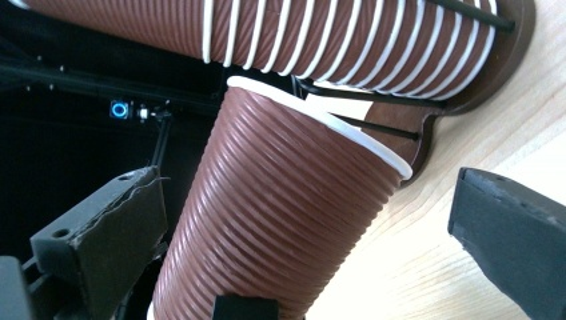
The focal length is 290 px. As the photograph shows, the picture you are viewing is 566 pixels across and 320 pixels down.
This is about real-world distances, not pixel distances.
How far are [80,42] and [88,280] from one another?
1.450 meters

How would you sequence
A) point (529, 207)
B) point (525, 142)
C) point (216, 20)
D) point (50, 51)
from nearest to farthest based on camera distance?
point (529, 207)
point (216, 20)
point (525, 142)
point (50, 51)

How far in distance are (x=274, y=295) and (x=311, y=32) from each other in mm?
143

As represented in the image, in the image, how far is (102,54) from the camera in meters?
1.222

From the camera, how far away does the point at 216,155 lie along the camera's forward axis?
0.106 metres

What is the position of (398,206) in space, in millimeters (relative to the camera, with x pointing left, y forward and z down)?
(-117, 291, 47)

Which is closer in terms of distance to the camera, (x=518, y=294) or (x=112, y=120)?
(x=518, y=294)

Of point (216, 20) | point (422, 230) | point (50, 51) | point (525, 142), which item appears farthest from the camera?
point (50, 51)

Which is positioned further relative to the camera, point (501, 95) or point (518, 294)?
point (501, 95)

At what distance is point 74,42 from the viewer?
1.168 metres

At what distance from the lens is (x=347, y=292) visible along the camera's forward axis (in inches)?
14.13

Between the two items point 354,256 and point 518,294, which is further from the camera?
point 354,256

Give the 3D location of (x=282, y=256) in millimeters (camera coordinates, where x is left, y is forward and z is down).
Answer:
(0, 101, 34)

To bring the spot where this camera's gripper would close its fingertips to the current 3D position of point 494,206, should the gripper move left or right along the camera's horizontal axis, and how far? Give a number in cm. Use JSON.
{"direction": "right", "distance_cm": 4.5}

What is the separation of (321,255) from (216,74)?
138.6cm

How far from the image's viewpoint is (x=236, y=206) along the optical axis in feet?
0.330

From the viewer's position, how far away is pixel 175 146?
1.307 meters

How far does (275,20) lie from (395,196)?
21.3cm

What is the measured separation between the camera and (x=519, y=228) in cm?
6.6

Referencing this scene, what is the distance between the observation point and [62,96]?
4.159ft

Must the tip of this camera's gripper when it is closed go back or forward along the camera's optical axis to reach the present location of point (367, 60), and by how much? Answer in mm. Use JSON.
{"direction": "forward", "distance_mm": 77}

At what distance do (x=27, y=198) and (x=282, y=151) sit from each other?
144.9 cm

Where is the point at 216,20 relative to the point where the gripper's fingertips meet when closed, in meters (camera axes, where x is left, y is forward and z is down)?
(0.045, 0.050, -0.085)

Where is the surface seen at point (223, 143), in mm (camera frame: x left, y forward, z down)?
(21, 105, -6)

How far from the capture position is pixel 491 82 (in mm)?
198

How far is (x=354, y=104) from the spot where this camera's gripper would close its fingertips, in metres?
0.320

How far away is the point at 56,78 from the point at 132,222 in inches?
60.66
